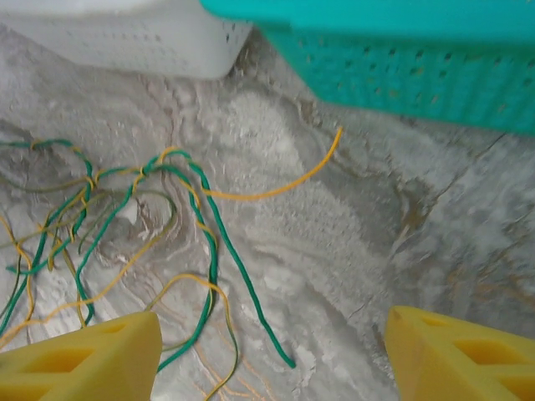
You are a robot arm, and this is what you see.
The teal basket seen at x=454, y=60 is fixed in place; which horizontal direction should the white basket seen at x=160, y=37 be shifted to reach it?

right

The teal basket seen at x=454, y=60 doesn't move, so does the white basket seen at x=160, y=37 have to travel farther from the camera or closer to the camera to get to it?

closer

